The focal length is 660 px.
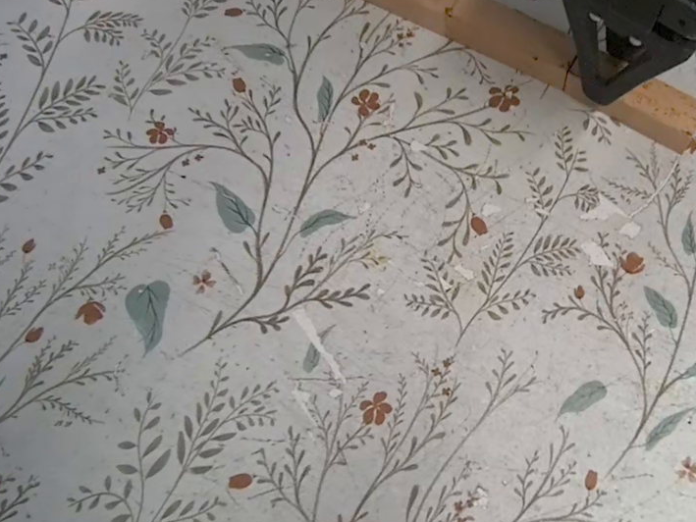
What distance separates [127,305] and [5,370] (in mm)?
54

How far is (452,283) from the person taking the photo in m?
0.317

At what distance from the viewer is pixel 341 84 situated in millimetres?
381

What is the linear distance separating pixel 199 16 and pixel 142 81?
51 mm

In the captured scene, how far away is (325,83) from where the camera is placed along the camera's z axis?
1.255 feet

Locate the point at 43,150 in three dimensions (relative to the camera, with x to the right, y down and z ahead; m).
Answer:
(-0.143, -0.048, 0.381)

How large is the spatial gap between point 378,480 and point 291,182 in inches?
5.91

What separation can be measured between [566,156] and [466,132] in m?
0.055

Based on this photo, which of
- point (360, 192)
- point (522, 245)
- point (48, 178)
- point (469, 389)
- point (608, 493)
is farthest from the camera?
point (48, 178)

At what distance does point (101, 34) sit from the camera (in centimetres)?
41.4

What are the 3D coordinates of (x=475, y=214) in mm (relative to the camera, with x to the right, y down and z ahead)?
(66, -22, 333)

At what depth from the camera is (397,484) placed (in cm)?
27.7

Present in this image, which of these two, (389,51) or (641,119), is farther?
(389,51)

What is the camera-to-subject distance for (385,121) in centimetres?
36.6

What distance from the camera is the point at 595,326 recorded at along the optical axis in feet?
0.971

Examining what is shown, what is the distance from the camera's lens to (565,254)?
1.035ft

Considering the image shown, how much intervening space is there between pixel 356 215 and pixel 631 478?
177 millimetres

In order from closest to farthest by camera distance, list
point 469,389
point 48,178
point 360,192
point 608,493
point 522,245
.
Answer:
1. point 608,493
2. point 469,389
3. point 522,245
4. point 360,192
5. point 48,178

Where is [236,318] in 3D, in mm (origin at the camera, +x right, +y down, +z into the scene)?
(-47, 26, 324)

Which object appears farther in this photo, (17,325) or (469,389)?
(17,325)

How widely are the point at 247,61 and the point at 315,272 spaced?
129 mm

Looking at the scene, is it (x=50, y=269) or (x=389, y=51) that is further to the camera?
(x=389, y=51)

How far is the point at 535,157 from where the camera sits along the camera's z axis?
1.128ft
